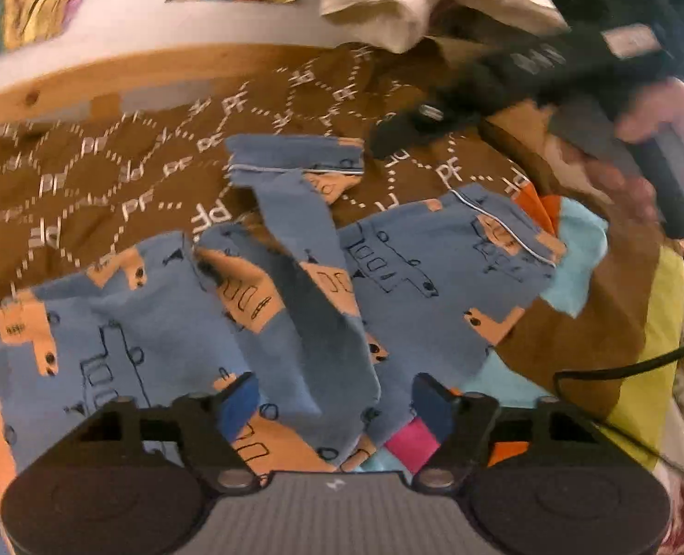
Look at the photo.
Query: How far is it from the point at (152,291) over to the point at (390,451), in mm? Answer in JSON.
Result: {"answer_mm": 159}
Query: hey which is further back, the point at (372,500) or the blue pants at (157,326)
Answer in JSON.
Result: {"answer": "blue pants at (157,326)"}
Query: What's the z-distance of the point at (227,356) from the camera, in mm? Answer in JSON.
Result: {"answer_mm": 177}
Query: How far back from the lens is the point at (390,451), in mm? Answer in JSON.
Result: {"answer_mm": 146}
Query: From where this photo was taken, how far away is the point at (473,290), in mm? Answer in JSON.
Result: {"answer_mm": 243}
